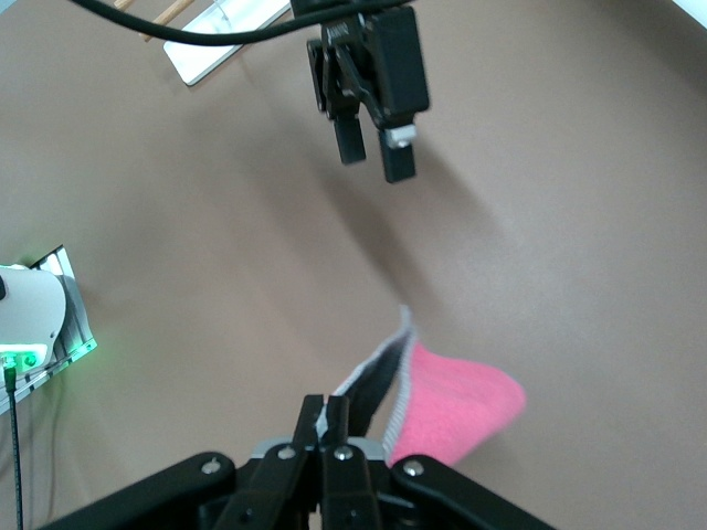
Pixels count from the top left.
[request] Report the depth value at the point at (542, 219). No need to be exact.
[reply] Roughly 21 inches from the viewpoint.
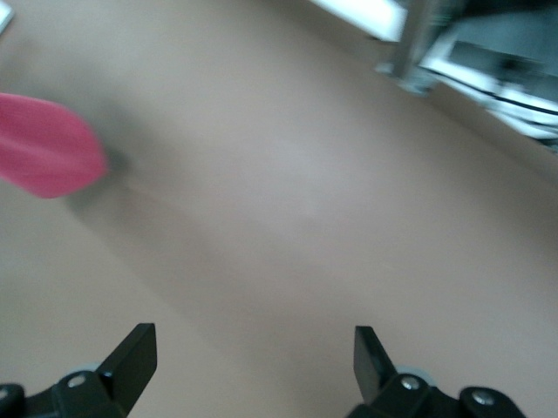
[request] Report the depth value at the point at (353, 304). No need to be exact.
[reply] Roughly 20 inches from the viewpoint.
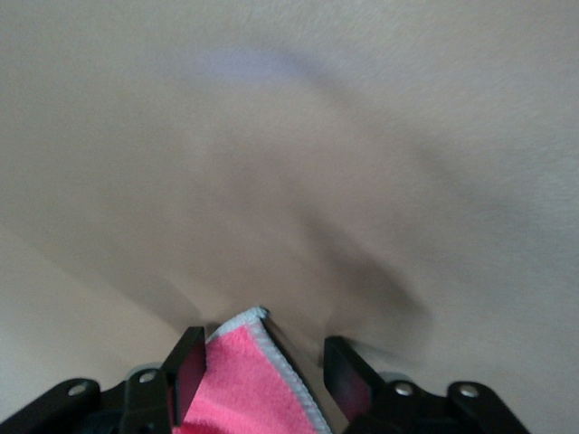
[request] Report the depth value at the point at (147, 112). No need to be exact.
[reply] Roughly 5 inches from the viewpoint.
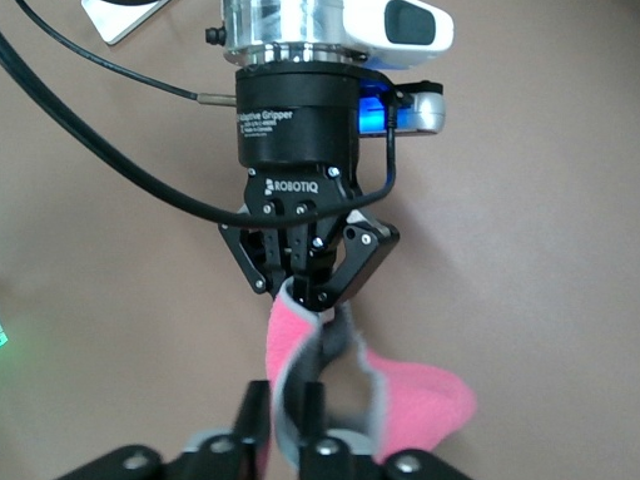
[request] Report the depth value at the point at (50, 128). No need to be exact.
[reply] Roughly 28 inches from the viewpoint.
